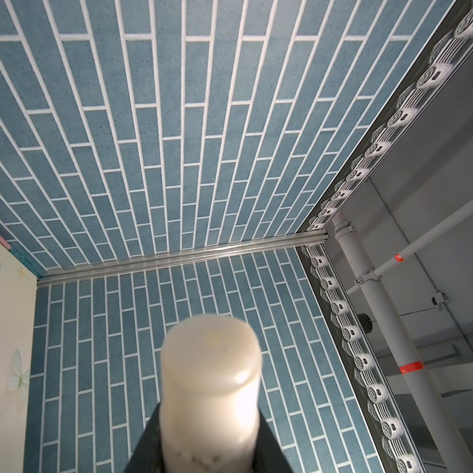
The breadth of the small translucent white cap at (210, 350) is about 2.2 cm.
